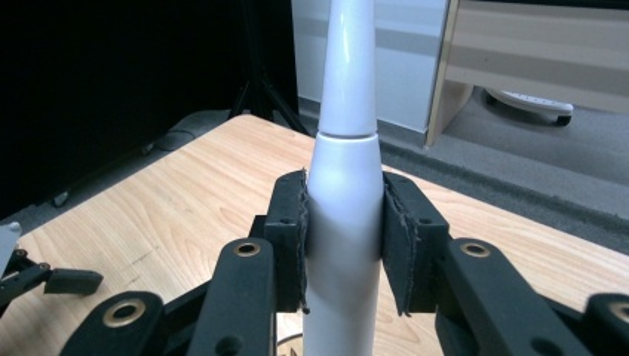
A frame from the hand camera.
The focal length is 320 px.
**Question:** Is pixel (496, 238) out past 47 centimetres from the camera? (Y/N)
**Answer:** N

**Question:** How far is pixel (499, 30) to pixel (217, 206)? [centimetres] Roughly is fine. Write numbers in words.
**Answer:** one hundred thirteen centimetres

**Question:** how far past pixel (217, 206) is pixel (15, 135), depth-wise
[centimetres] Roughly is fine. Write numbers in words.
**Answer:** sixty-five centimetres

